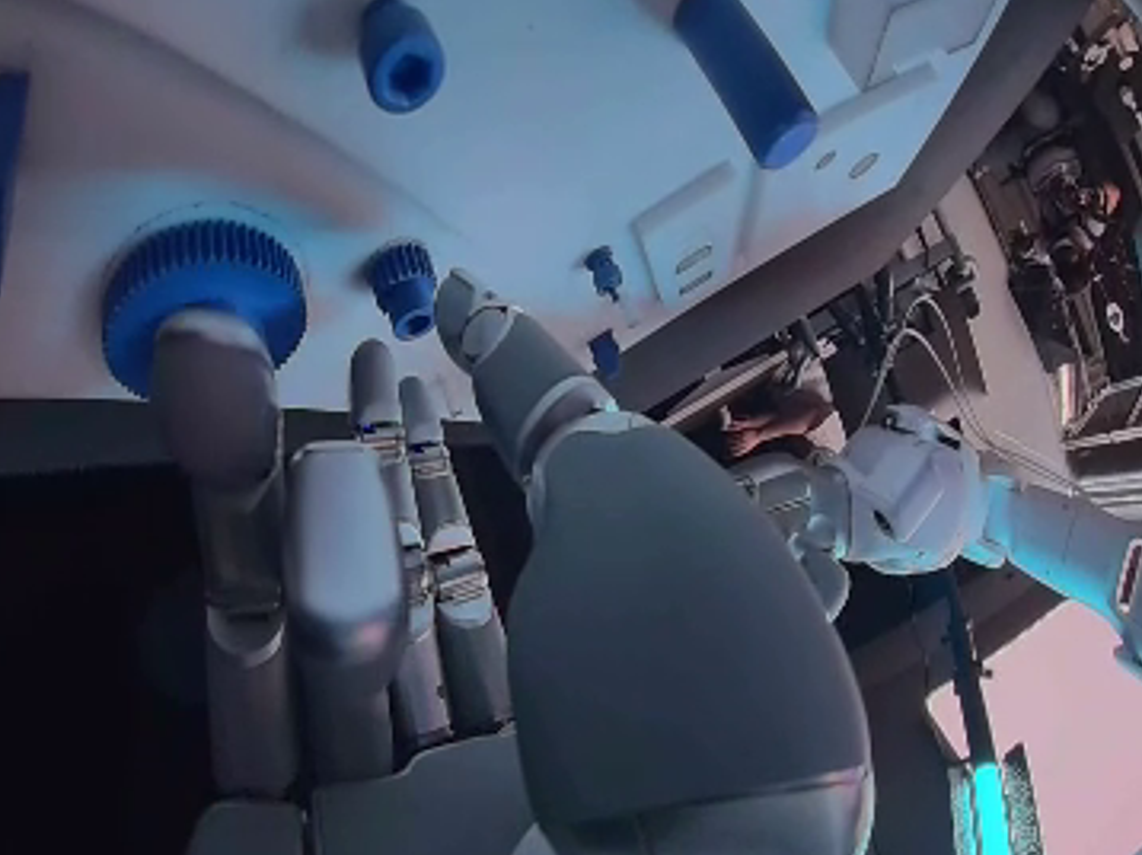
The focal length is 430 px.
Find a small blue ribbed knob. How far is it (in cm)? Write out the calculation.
Position in the image: (400, 288)
Edges: (378, 305), (437, 273)
Span in pixels = √((437 − 378)² + (305 − 273)²) = 67 px
Real span ≈ 2.1 cm
Distance = focal length × real span / span in pixels = 430 × 2.1 / 67 = 13.5 cm
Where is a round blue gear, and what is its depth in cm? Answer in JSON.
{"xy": [202, 288], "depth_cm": 8.6}
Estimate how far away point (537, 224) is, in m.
0.148
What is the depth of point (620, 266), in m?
0.209
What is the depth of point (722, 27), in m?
0.068
